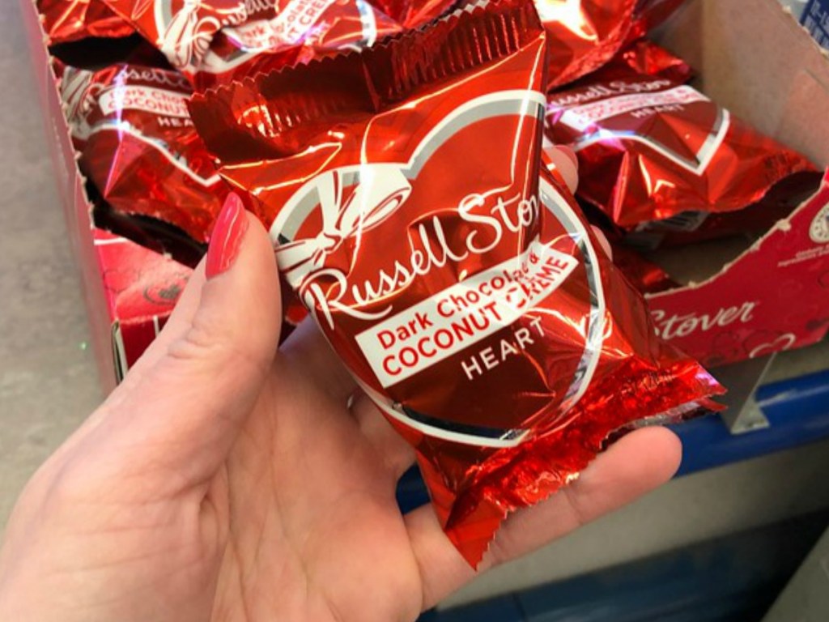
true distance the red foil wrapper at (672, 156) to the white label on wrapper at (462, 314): 4.0 in.
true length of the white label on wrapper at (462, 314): 1.9 in.
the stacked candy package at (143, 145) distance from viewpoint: 14.1 in.
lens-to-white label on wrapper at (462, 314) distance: 11.4 in.
